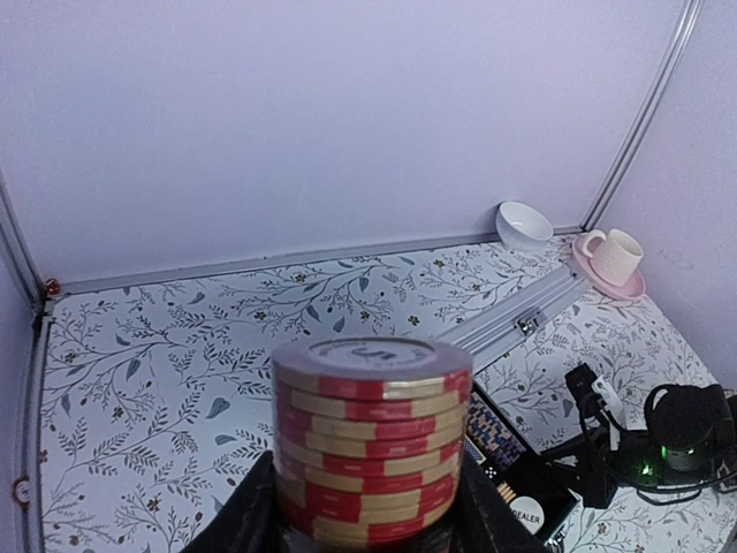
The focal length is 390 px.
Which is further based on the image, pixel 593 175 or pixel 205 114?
pixel 593 175

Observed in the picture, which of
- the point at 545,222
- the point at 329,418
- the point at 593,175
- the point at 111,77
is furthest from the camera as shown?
the point at 593,175

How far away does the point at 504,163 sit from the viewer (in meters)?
0.664

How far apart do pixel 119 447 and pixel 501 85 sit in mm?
703

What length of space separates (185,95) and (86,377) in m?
0.351

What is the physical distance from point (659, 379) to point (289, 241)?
69.3cm

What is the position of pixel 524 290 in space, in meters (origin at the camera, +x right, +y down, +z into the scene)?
(0.282, 0.035, 0.653)

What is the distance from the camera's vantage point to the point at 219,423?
384 millimetres

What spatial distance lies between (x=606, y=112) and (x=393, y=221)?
52.1 cm

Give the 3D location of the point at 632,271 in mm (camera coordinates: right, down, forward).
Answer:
(572, 0, 705)

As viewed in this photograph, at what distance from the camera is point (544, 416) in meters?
0.468

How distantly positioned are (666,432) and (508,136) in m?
0.532

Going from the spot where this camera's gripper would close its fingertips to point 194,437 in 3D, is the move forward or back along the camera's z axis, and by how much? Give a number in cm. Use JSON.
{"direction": "forward", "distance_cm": 27.1}

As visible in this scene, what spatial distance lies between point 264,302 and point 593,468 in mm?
446

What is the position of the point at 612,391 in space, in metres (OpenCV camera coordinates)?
(0.249, 0.121, 0.330)

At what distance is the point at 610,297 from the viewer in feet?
2.293

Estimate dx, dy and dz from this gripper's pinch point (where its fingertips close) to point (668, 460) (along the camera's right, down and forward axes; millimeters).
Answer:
(259, 110, 145)

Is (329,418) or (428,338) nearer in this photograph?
(329,418)

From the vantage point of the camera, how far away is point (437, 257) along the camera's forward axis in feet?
2.207

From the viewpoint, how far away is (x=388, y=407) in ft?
0.199

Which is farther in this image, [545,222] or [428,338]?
[545,222]

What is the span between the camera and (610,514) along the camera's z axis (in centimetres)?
36.4

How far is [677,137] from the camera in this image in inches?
25.86

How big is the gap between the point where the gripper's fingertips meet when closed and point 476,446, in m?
0.360

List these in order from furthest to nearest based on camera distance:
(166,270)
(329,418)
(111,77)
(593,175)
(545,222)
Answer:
1. (593,175)
2. (545,222)
3. (166,270)
4. (111,77)
5. (329,418)

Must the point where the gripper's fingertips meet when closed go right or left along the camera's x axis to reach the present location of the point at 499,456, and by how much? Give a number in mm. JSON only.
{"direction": "right", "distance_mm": 151}

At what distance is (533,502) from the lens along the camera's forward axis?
13.73 inches
